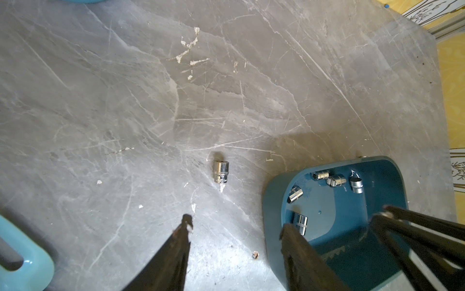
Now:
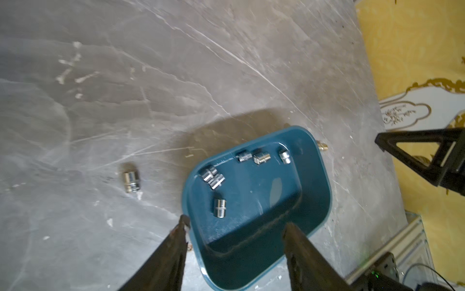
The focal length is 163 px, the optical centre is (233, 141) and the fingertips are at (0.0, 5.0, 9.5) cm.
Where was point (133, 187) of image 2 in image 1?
[221, 178]
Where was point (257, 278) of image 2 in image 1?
out of view
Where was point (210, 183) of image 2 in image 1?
[290, 195]
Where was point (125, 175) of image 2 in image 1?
[218, 165]
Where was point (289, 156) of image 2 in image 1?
[361, 186]
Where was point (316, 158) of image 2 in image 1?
[398, 196]
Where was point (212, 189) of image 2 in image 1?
[290, 201]
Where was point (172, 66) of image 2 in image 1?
[268, 68]
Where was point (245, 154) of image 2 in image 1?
[322, 173]
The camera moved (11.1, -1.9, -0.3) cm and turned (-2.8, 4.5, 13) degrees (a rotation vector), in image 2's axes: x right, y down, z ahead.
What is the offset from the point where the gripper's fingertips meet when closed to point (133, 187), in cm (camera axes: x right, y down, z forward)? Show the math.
Same point in image 1: (221, 178)
Lens distortion: small
Without the rotation = (221, 178) rotated by (2.8, -4.5, -13) degrees = (216, 173)
Disparity in x = 216 − 133 = 83 px
Pixels from centre = 216 − 233 = -17 px
Depth = (focal length × move right − pixels from centre × move ahead) ÷ disparity = (163 × 11.1 − (-17) × (-0.3)) ÷ 83 = (1809.3 − 5.1) ÷ 83 = 1804.2 ÷ 83 = 21.7 cm
Right of the camera ≈ -13.4 cm
Down from the camera ≈ 5.7 cm
From the fingertips = (right, down, depth) − fingertips = (-13.4, 5.7, 21.7) − (0.0, 5.0, 9.5) = (-13.4, 0.7, 12.2) cm
If I closed now, would that point be between the fingertips? no
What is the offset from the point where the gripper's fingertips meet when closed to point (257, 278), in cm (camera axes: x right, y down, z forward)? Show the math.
Same point in image 1: out of view, so can't triangulate
Depth by eye ≈ 20.7 cm
Right of the camera ≈ 3.1 cm
Down from the camera ≈ 16.4 cm
From the fingertips = (right, down, depth) − fingertips = (3.1, 16.4, 20.7) − (0.0, 5.0, 9.5) = (3.1, 11.4, 11.2) cm
If I closed now, would that point be between the fingertips? no
